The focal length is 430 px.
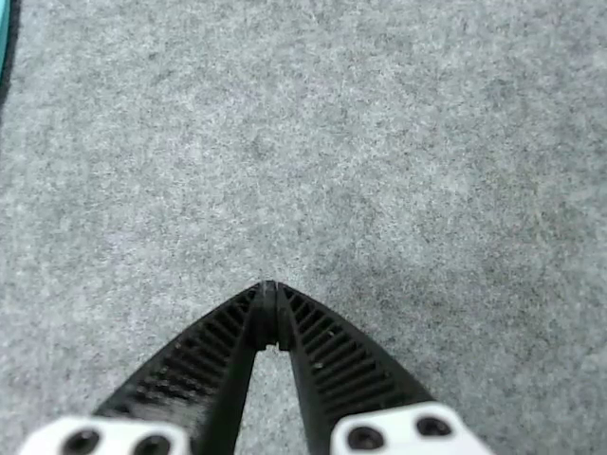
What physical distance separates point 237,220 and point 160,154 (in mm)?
47

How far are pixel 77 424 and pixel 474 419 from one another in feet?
0.39

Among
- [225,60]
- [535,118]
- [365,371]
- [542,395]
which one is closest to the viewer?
[365,371]

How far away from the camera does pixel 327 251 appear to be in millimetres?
161

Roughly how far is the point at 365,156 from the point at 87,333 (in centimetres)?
12.8

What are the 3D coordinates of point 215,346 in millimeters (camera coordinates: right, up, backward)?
(-18, -29, -101)

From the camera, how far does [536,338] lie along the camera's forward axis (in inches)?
5.53

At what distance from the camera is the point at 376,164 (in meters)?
0.17

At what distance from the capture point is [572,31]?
6.67 inches

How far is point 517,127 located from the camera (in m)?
0.16

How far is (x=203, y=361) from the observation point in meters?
0.09

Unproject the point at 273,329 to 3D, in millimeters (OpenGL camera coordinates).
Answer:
(-5, -30, -122)

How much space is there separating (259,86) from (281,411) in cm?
13.0

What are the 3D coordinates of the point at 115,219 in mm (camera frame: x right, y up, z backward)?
(-74, 1, -180)

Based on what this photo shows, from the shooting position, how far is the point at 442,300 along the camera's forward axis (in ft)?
0.49

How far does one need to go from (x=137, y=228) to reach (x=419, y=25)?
0.14 m

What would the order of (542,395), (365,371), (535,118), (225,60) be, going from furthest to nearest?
1. (225,60)
2. (535,118)
3. (542,395)
4. (365,371)

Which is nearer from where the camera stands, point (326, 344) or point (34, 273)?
point (326, 344)

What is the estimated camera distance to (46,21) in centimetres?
21.7

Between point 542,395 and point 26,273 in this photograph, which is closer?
point 542,395

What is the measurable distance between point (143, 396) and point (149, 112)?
14.1 centimetres

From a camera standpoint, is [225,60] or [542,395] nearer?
[542,395]

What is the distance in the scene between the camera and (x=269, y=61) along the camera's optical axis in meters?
0.19
